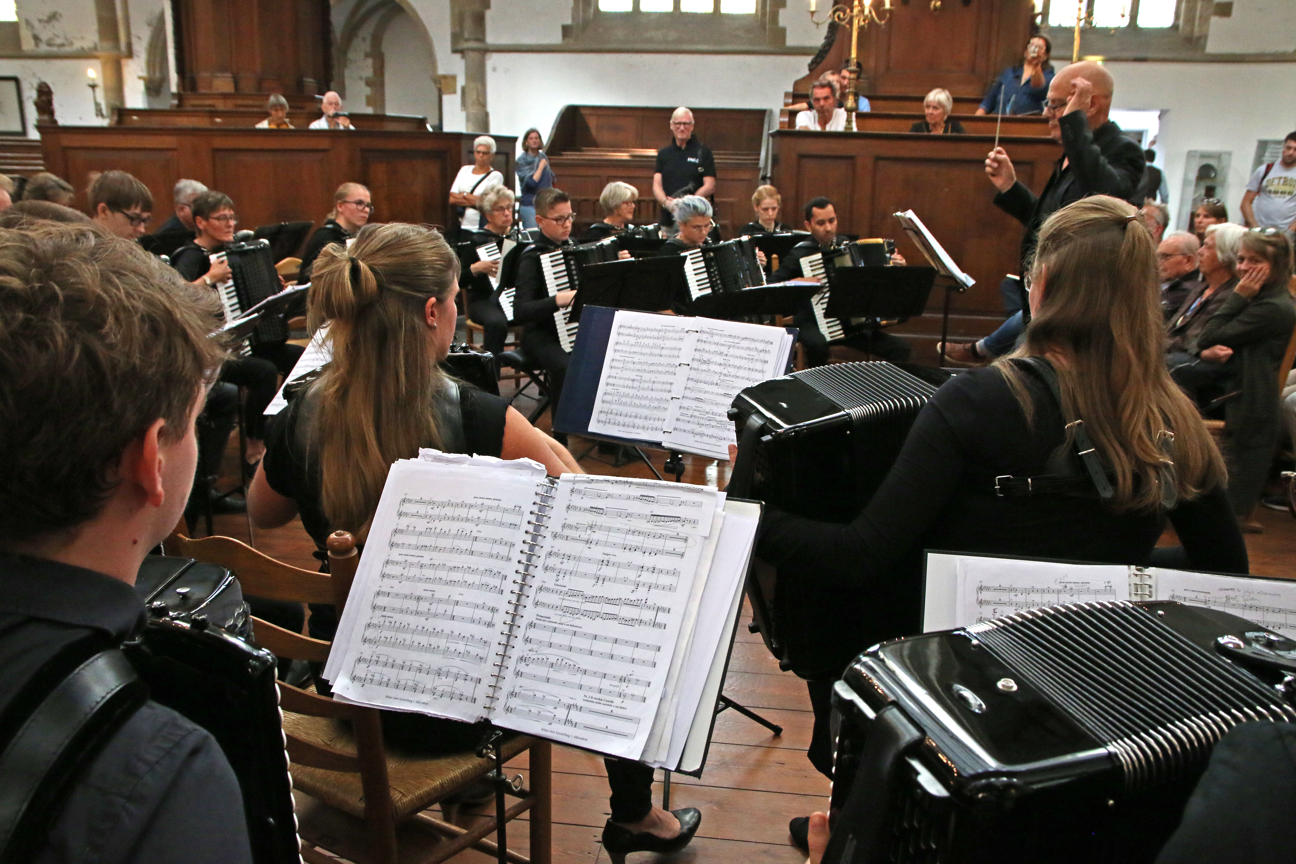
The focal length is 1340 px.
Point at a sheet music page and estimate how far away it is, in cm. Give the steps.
Location: (603, 612)
Endpoints: (559, 741), (650, 482)
Span in the image = √((650 − 559)² + (741 − 482)²) = 275 px
Actual span ≈ 32.5 cm
Depth = focal length × actual span ÷ span in the image = 1340 × 32.5 ÷ 275 = 158.4 cm
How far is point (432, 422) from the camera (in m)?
1.879
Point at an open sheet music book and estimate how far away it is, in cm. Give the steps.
Location: (546, 602)
Endpoints: (351, 587), (732, 622)
Span in the image = √((732 − 351)² + (622 − 587)²) = 383 px
Actual span ≈ 45.9 cm
Depth = focal length × actual span ÷ span in the image = 1340 × 45.9 ÷ 383 = 160.6 cm
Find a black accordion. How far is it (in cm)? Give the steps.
Location: (826, 482)
Endpoints: (818, 676), (828, 366)
Span in the image = √((828 − 818)² + (676 − 366)²) = 310 px
Actual span ≈ 45.0 cm
Depth = focal length × actual span ÷ span in the image = 1340 × 45.0 ÷ 310 = 194.5 cm
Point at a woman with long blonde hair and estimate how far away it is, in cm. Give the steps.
Location: (1028, 455)
Endpoints: (795, 828), (1163, 336)
Span in the image = √((1163 − 795)² + (828 − 336)²) = 614 px
Actual span ≈ 78.7 cm
Depth = focal length × actual span ÷ span in the image = 1340 × 78.7 ÷ 614 = 171.8 cm
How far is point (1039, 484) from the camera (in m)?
1.705
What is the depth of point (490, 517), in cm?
164.8
